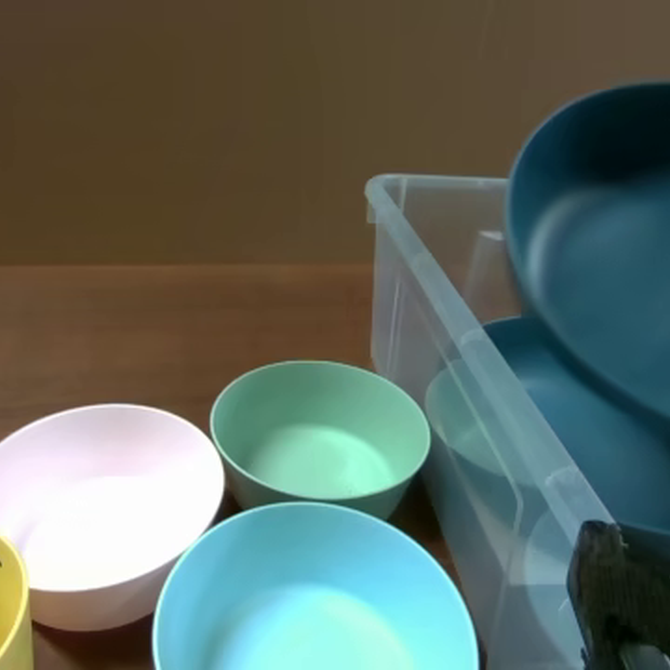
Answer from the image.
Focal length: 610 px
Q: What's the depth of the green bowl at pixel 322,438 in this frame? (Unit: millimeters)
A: Approx. 382 millimetres
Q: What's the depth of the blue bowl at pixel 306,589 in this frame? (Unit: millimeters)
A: Approx. 278 millimetres
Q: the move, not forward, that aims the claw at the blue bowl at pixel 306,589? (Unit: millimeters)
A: Right: 10 millimetres, down: 155 millimetres
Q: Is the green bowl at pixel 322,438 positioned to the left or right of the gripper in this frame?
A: Right
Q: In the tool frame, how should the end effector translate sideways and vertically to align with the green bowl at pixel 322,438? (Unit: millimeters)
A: Right: 24 millimetres, down: 154 millimetres
